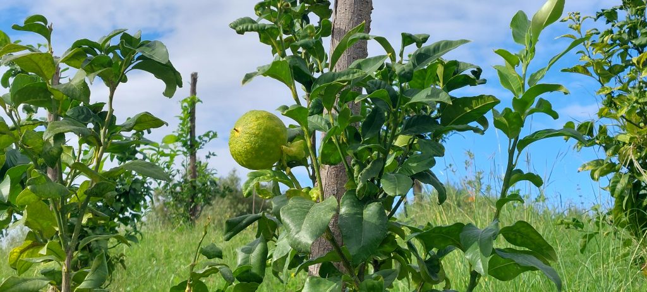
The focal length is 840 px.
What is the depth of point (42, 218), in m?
1.386
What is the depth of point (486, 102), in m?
1.212
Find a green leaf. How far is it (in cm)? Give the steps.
Pixel: (361, 227)
Endpoints: (353, 191), (367, 258)
Span in the image = √((367 - 353)² + (258 - 191)²) = 68 px
Actual span ≈ 9.1 cm
Depth = focal length · actual span / span in the image = 840 · 9.1 / 68 = 112.4 cm
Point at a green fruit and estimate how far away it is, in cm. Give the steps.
Pixel: (258, 139)
Endpoints: (241, 165), (273, 114)
Span in the image = √((273 - 241)² + (165 - 114)²) = 60 px
Actual span ≈ 8.7 cm
Depth = focal length · actual span / span in the image = 840 · 8.7 / 60 = 121.8 cm
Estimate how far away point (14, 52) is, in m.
1.357
